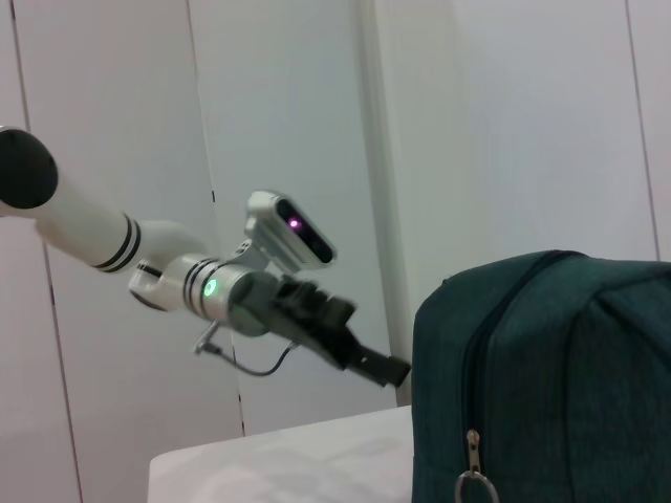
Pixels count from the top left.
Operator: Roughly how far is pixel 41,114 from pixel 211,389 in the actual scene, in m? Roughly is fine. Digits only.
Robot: 0.73
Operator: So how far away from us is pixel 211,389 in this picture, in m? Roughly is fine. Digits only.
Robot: 1.51
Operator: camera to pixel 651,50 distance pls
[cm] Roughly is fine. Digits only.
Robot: 69
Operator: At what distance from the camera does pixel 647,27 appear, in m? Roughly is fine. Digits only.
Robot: 0.69
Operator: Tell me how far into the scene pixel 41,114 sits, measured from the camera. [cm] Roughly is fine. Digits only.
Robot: 142
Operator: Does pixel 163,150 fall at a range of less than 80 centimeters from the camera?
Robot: no
